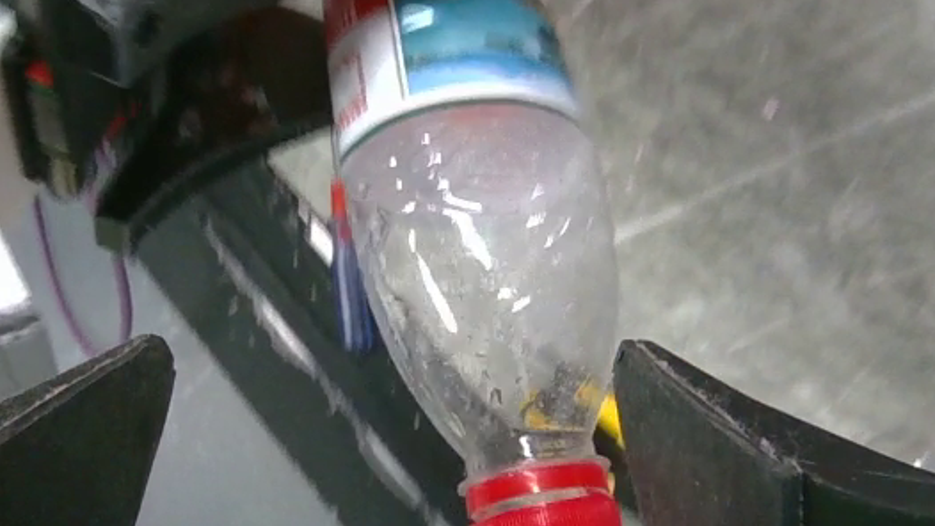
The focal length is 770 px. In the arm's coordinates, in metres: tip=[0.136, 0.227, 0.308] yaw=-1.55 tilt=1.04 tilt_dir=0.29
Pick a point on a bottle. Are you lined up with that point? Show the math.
Bottle: at (463, 148)
Going straight down, the gripper lands at: (453, 352)
Error right in the picture: about 0.001 m
Error up in the picture: about 0.049 m
Picture right, in the arm's axes = (cos(yaw), sin(yaw)) = (cos(-1.55), sin(-1.55)) = (0.021, -1.000)
Picture up, in the arm's axes = (-sin(yaw), cos(yaw)) = (1.000, 0.021)
Move = error right * picture right + error up * picture up = 0.001 * (0.021, -1.000) + 0.049 * (1.000, 0.021) = (0.049, 0.000) m
Goal = tip + move = (0.136, 0.227) + (0.049, 0.000) = (0.185, 0.227) m
Distance to move = sqrt(0.049^2 + 0.000^2) = 0.049 m
Lined up (within 0.02 m)? 0.049 >= 0.02, so no
